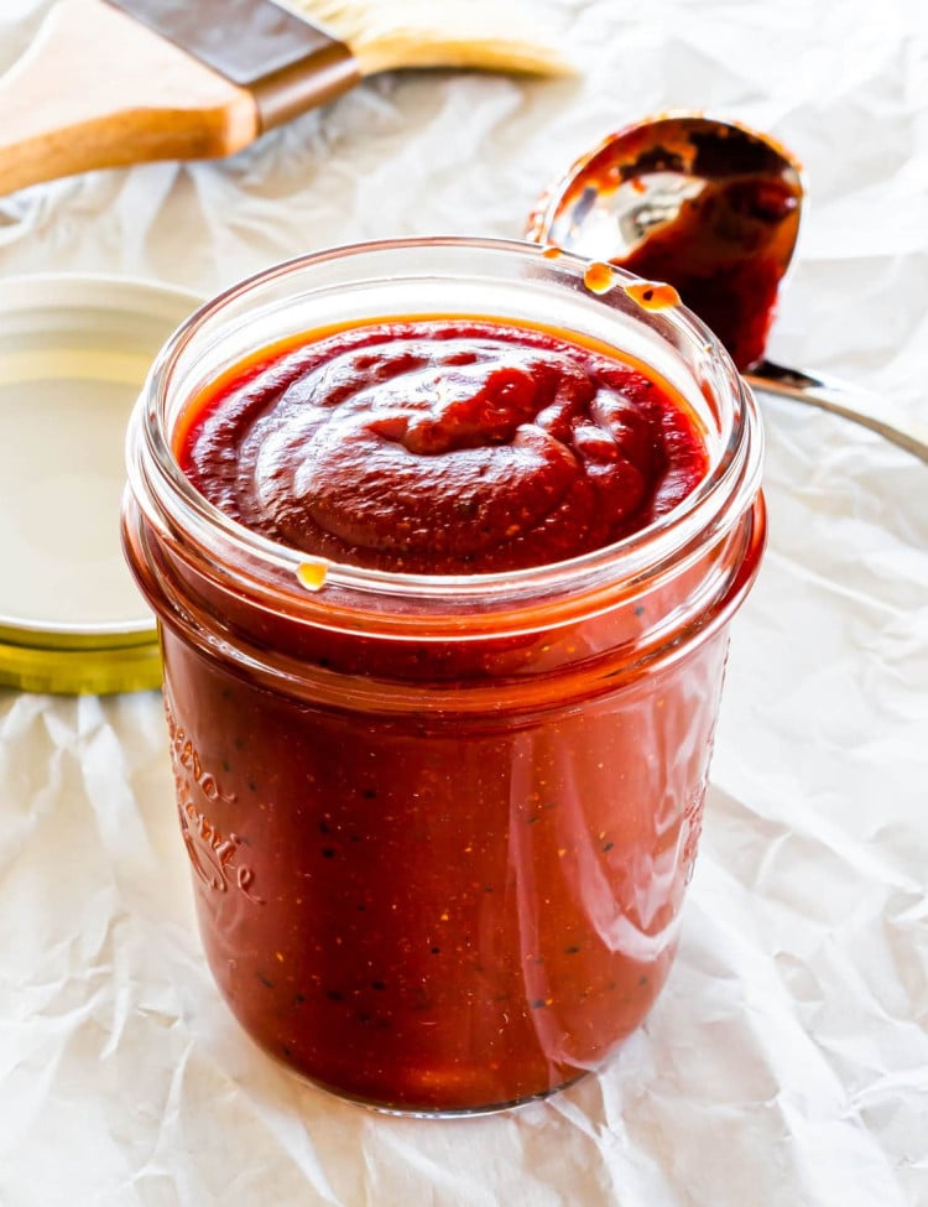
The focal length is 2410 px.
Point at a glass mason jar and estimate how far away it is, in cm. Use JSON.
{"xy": [439, 722], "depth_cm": 29.8}
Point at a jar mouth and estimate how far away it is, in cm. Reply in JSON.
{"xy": [548, 578], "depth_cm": 29.0}
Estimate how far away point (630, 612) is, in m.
0.30
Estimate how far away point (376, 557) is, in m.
0.30
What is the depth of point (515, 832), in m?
0.31
